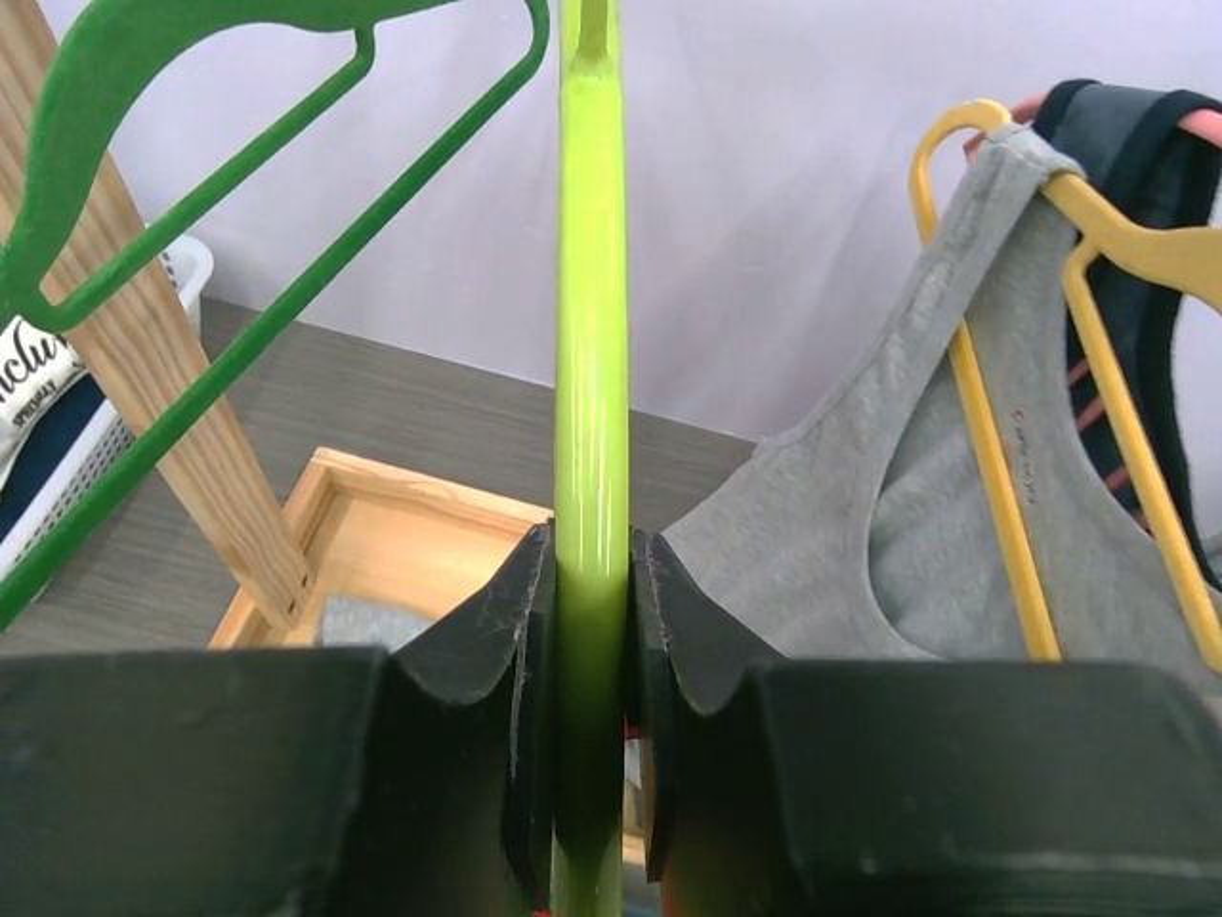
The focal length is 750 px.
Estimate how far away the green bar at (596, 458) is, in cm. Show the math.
Real size ~ 1.1 cm
Opposite edges: (556, 458), (627, 458)
Apparent size = 627 - 556 = 71 px
Depth = focal length * real size / apparent size = 750 * 1.1 / 71 = 11.6 cm
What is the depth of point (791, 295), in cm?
58.4
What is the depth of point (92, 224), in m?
0.271
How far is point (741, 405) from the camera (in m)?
0.706
